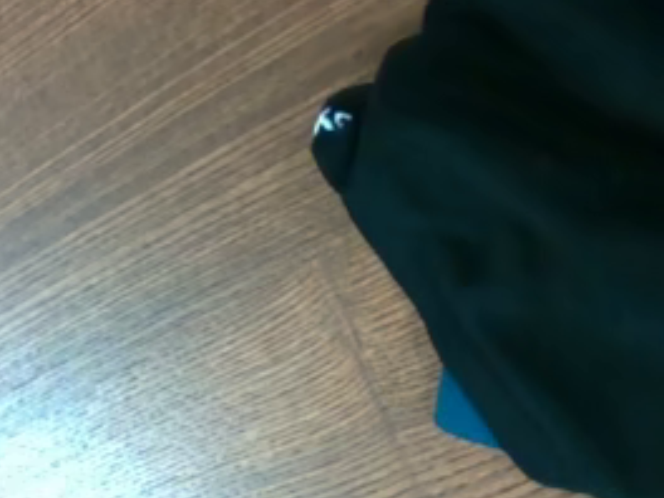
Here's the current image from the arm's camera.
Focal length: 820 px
* **nearer of pixel (589, 431) and pixel (421, 1):** pixel (589, 431)
* **nearer of pixel (479, 91) and pixel (194, 293):** pixel (479, 91)
* **pixel (124, 51) range from camera:** 26.4 cm
* **camera range to pixel (21, 31):** 27.5 cm
* **distance from camera to pixel (267, 378):** 24.6 cm
* **Euclidean distance pixel (479, 91) to pixel (421, 1):** 4.8 cm
